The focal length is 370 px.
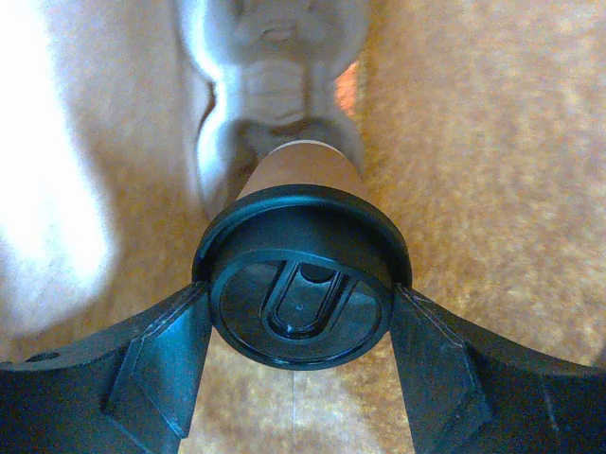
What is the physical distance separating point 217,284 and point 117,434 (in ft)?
0.211

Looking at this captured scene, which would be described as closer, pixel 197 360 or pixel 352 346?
pixel 197 360

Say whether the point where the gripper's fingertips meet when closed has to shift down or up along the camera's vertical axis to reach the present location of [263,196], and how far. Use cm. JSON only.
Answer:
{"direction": "up", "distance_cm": 2.9}

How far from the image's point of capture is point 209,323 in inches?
5.15

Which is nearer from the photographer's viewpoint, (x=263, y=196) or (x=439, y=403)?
(x=439, y=403)

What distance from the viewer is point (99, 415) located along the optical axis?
0.206 feet

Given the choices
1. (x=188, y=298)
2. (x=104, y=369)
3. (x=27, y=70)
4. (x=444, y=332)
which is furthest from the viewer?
(x=27, y=70)

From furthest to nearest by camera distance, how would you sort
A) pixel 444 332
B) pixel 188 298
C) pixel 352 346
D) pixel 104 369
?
pixel 352 346, pixel 188 298, pixel 444 332, pixel 104 369

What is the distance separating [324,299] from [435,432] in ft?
0.193

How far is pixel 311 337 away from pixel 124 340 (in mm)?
77

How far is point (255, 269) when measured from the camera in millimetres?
130

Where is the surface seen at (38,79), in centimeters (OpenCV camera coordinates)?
(-13.8, -7.7, 19.4)

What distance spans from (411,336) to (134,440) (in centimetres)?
7.4

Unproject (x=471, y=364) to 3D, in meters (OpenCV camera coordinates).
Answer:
(0.033, 0.027, 0.072)

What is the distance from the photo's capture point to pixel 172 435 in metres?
0.096

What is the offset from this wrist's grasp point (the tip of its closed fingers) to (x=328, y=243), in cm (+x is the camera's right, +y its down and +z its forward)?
(1.2, -1.3, -2.7)

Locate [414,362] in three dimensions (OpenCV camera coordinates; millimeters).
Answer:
(32, 38, 104)

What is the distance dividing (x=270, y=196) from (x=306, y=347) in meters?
0.064

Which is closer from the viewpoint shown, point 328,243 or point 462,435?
point 462,435

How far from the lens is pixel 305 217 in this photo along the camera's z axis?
0.129 meters

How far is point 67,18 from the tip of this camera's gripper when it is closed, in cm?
17.7

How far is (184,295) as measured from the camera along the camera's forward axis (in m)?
0.119

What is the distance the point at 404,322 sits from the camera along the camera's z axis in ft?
0.374

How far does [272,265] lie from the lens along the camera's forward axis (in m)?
0.130

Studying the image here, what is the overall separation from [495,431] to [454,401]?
14 millimetres

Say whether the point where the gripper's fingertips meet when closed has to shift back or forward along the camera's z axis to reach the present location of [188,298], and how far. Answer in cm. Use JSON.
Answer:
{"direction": "back", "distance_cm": 3.4}

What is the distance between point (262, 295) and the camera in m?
0.137
